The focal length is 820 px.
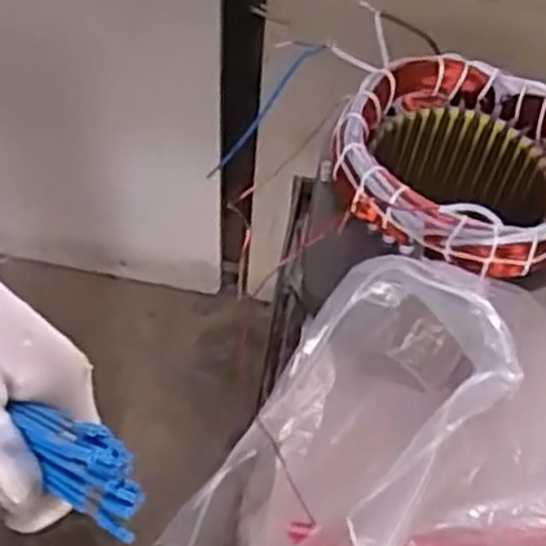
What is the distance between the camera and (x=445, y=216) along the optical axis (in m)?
0.400

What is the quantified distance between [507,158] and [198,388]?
1.074 meters

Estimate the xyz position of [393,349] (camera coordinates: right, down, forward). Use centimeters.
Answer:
(6.3, 3.9, 43.2)

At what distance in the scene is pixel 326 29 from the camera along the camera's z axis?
102.3cm

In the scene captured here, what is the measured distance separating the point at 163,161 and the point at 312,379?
0.921 meters

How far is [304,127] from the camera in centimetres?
113.0

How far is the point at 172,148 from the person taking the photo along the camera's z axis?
1279 millimetres

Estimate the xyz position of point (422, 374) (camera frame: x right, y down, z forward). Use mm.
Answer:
(77, 52, 428)

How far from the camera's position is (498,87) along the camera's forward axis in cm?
48.5

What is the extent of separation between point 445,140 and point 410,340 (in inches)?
5.75

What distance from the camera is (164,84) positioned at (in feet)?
3.843

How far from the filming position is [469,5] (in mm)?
975

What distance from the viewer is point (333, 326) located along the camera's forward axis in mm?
429

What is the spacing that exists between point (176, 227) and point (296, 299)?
0.895 m

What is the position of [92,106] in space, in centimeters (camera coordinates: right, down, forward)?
(-27.5, -25.5, 124.5)

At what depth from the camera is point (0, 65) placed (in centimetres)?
122.4

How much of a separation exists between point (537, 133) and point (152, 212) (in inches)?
39.32

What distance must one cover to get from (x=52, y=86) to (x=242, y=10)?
14.15 inches
